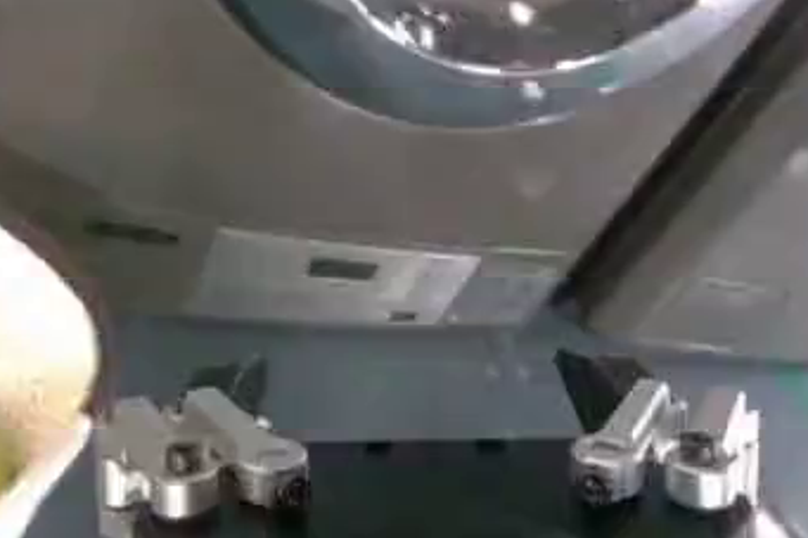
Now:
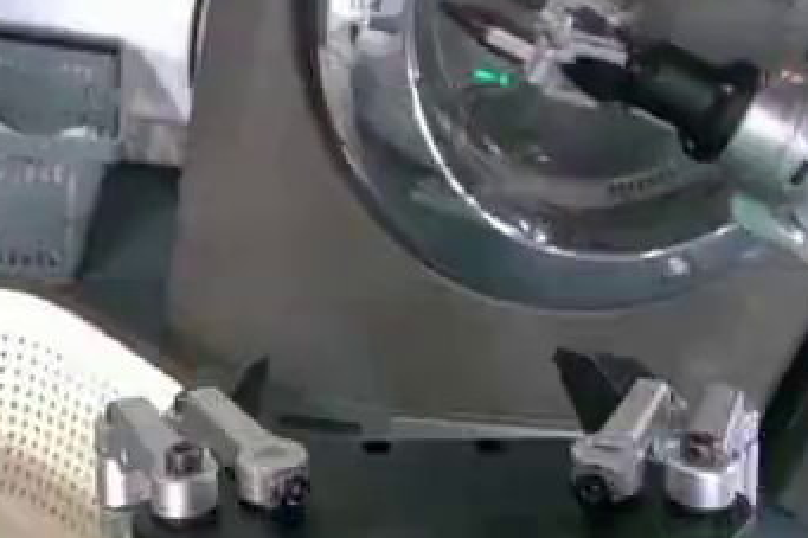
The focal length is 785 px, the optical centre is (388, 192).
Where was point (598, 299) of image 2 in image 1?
[462, 117]
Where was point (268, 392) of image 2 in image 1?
[67, 193]
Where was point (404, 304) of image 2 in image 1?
[242, 102]
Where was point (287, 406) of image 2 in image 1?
[91, 211]
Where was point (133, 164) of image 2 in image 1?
out of view
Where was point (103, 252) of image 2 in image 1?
out of view
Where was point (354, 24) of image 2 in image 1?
out of view
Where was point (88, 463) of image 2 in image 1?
out of view
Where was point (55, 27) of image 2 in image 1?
out of view
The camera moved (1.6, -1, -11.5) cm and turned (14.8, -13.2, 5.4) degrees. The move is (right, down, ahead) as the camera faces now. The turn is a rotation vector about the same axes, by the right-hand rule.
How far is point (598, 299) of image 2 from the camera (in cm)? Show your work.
Match in image 1: (462, 117)
Lens distortion: small
Without the rotation = (462, 117) rotated by (-14.8, 13.2, -5.4) degrees = (656, 307)
Parallax in x = 656 - 598 = 58 px
Pixels from centre = 656 - 388 = 268 px
Depth = (focal length × move right - pixels from centre × move ahead) / parallax = (785 × 1.6 - 268 × (-11.5)) / 58 = (1256 - (-3082)) / 58 = 4338 / 58 = 74.8 cm
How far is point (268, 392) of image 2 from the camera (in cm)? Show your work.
Match in image 1: (67, 193)
Lens distortion: small
Without the rotation = (67, 193) rotated by (-14.8, 13.2, -5.4) degrees = (267, 416)
Parallax in y = 416 - 392 = 24 px
Pixels from centre = 416 - 192 = 224 px
Depth = (focal length × move down - pixels from centre × move ahead) / parallax = (785 × (-1) - 224 × (-11.5)) / 24 = (-785 - (-2576)) / 24 = 1791 / 24 = 74.6 cm
